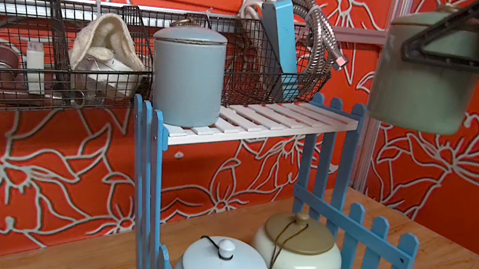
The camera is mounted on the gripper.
Depth estimate for the blue-grey canister @ (x=190, y=49), please. 31 cm
How wide must the gripper open to fit around the blue-grey canister @ (x=190, y=49)? 7 cm
